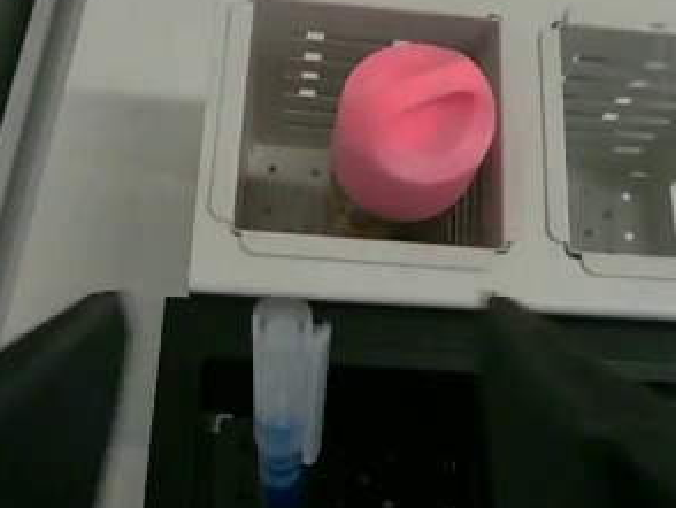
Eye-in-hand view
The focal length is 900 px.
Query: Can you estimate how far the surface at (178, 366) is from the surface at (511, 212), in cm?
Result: 9.9 centimeters
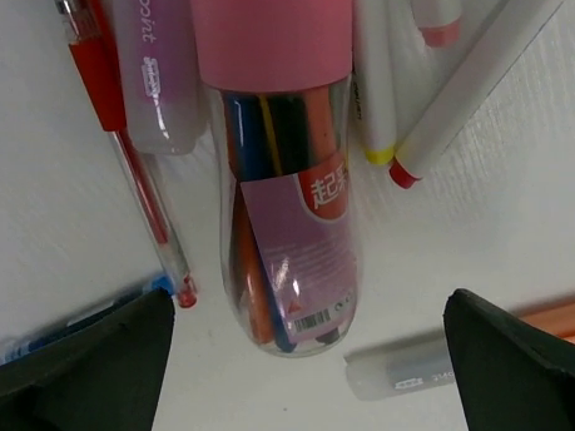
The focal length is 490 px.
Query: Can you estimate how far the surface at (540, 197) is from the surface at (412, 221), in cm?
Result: 4.7 centimeters
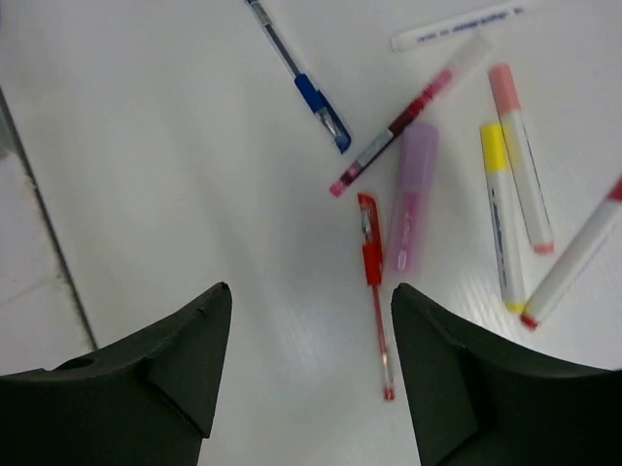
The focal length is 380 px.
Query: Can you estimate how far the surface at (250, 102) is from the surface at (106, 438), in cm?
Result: 27.2 centimeters
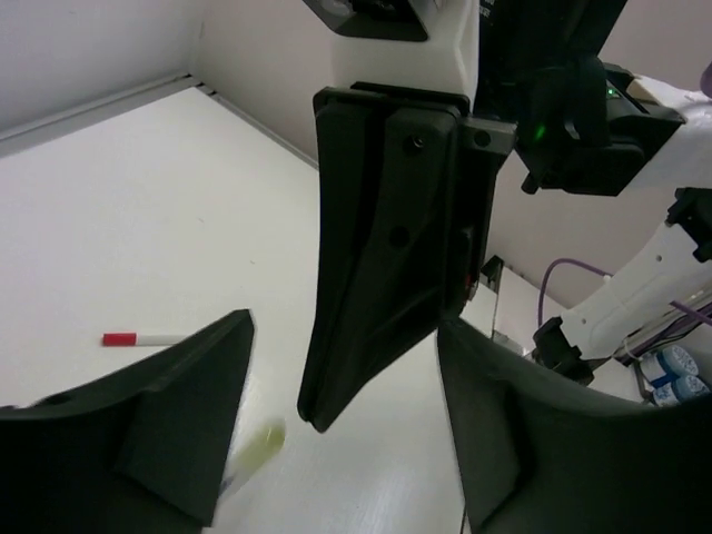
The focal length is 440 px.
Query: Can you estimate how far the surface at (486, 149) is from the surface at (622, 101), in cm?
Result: 14.5 centimeters
